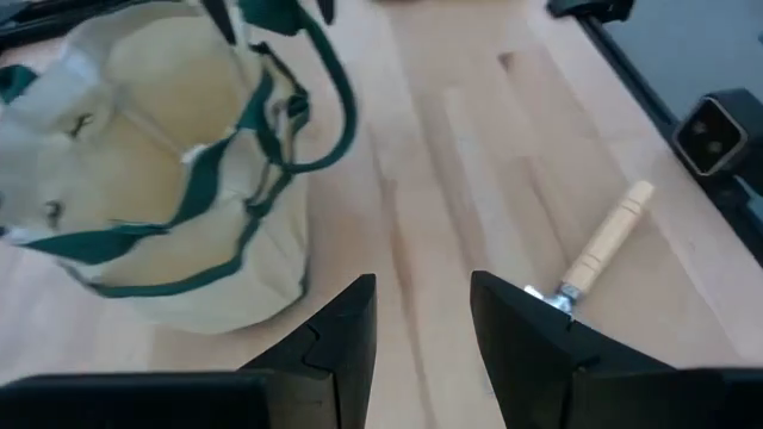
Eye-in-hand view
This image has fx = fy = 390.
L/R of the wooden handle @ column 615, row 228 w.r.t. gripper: Right
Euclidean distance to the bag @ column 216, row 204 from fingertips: 0.114 m
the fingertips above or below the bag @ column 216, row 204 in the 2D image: Below
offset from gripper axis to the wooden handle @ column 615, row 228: Right 0.150 m, down 0.042 m
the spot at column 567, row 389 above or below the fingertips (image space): Below
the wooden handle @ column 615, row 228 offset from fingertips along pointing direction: 0.153 m
